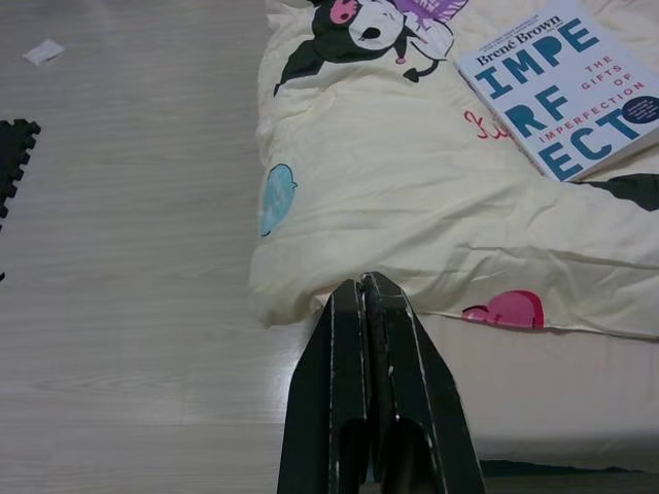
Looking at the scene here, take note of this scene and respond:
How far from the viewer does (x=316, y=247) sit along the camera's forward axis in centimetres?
40.9

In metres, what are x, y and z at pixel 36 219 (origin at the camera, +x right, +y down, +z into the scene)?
(-0.713, -0.068, 0.978)

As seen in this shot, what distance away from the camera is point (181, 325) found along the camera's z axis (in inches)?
33.96

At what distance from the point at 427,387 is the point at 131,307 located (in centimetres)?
93.7

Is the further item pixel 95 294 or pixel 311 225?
pixel 95 294

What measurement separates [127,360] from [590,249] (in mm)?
842

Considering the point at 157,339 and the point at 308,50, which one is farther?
the point at 157,339

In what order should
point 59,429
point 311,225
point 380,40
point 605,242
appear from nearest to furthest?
point 605,242 → point 311,225 → point 380,40 → point 59,429

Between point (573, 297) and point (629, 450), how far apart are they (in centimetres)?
13.6

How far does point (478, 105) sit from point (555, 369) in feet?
0.926

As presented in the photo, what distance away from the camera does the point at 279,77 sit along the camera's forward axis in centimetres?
54.5

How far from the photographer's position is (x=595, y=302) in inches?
14.48

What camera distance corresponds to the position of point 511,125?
451 mm

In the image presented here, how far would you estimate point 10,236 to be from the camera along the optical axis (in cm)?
96.5

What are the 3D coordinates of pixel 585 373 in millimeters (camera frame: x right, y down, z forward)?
(216, 110, 370)

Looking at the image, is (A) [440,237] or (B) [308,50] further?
(B) [308,50]

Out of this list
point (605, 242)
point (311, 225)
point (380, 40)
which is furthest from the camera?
point (380, 40)

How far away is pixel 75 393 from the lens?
2.739ft

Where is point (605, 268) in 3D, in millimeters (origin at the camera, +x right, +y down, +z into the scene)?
(224, 16, 355)

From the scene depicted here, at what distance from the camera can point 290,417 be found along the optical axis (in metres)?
0.068

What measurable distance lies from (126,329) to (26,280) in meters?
0.275

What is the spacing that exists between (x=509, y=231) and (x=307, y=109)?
10.67 inches

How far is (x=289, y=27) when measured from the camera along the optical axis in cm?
56.4
